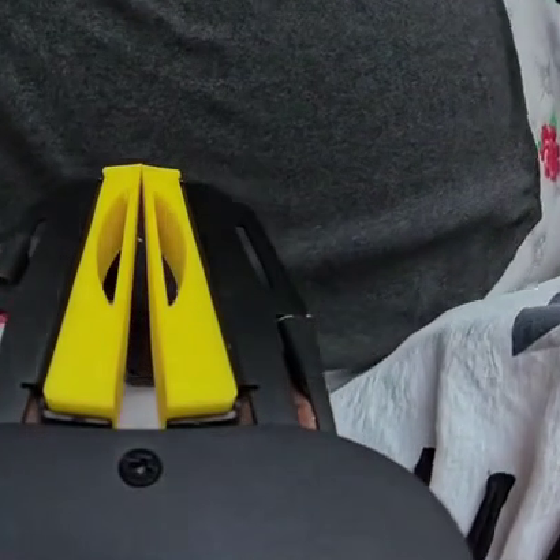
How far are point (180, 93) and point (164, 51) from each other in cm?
3.3

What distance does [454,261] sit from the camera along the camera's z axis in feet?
1.315

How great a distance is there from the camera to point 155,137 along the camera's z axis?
235mm

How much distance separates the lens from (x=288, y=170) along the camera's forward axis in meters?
0.290

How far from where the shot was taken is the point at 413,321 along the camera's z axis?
0.387 m

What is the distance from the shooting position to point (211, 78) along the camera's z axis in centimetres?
24.4

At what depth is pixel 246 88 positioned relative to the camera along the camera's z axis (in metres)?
0.259

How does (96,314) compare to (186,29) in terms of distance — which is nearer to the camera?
(96,314)

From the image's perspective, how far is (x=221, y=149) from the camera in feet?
0.853

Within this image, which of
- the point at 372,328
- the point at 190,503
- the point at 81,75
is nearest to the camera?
the point at 190,503

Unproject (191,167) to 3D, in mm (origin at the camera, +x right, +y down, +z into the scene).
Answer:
(-59, -77, 252)

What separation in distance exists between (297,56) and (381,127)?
102mm

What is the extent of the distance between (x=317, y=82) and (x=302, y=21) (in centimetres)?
5.4

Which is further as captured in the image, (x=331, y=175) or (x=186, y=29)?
(x=331, y=175)

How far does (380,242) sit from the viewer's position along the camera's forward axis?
1.118ft

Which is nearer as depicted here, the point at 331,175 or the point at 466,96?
the point at 331,175

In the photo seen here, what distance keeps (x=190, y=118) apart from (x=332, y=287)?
6.97 inches

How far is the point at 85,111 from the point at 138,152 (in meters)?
0.046

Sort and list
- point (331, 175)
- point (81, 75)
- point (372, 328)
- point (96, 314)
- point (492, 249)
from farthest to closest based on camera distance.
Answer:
point (492, 249) > point (372, 328) > point (331, 175) > point (81, 75) > point (96, 314)

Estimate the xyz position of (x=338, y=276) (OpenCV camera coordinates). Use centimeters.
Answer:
(4.8, -0.2, 32.7)

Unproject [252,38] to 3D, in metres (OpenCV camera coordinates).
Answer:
(-0.012, -0.179, 0.253)

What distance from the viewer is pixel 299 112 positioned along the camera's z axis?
0.935 feet

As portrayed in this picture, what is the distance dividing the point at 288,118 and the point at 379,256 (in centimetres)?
14.2
